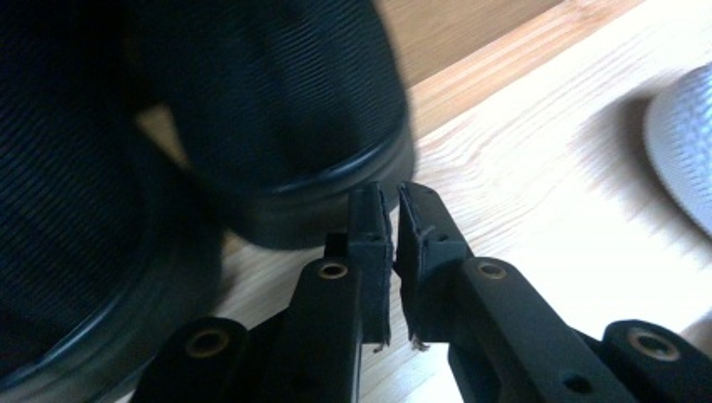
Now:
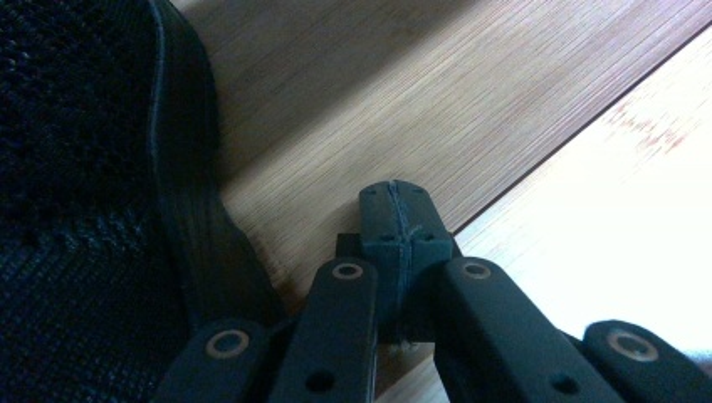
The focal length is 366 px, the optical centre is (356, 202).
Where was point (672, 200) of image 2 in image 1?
[589, 55]
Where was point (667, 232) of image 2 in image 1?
[585, 69]
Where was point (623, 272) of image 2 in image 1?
[562, 85]
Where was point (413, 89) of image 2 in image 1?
out of view
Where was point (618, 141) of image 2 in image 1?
[564, 22]
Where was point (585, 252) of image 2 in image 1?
[543, 74]
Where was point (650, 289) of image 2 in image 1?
[575, 93]
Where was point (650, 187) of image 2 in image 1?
[578, 48]
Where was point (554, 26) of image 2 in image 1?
out of view
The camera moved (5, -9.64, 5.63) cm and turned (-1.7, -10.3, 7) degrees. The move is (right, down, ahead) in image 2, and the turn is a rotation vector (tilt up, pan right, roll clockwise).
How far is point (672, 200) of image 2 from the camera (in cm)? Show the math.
In image 1: (589, 55)
Lens distortion: small
Corrected for the turn = (589, 55) rotated by (1.7, 10.3, -7) degrees = (674, -17)
Disparity in y = -17 - 200 = -217 px
Pixels from centre = -17 - 202 = -219 px
Depth = (focal length * move down - pixels from centre * move ahead) / disparity = (366 * (-9.64) - (-219) * 5.63) / (-217) = (-3528.24 - (-1232.97)) / (-217) = -2295.27 / (-217) = 10.6 cm
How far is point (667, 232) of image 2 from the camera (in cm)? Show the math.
In image 1: (585, 69)
Lens distortion: small
Corrected for the turn = (585, 69) rotated by (1.7, 10.3, -7) degrees = (671, 1)
Disparity in y = 1 - 232 = -231 px
Pixels from centre = 1 - 202 = -201 px
Depth = (focal length * move down - pixels from centre * move ahead) / disparity = (366 * (-9.64) - (-201) * 5.63) / (-231) = (-3528.24 - (-1131.63)) / (-231) = -2396.61 / (-231) = 10.4 cm
